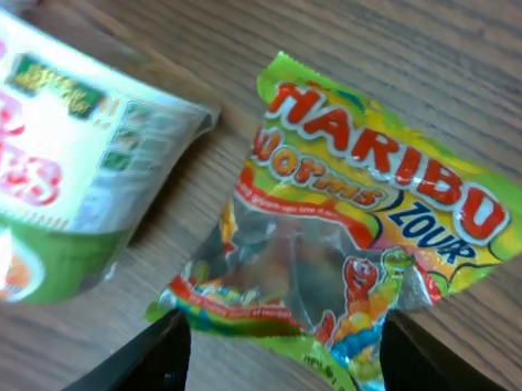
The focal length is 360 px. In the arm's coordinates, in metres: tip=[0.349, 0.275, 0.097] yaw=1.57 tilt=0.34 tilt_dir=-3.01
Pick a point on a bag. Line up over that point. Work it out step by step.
Bag: at (364, 233)
Where the gripper would land: (291, 259)
Error right in the picture: about 0.032 m
Error up in the picture: about 0.013 m
Picture right, in the arm's axes = (cos(yaw), sin(yaw)) = (cos(1.57), sin(1.57)) = (0.001, 1.000)
Picture up, in the arm's axes = (-sin(yaw), cos(yaw)) = (-1.000, 0.001)
Move = error right * picture right + error up * picture up = 0.032 * (0.001, 1.000) + 0.013 * (-1.000, 0.001) = (-0.013, 0.032) m
New position = tip + move = (0.349, 0.275) + (-0.013, 0.032) = (0.336, 0.307) m
Distance to move = sqrt((-0.013)^2 + 0.032^2) = 0.035 m
Lined up already (within 0.02 m)? 0.035 >= 0.02, so no
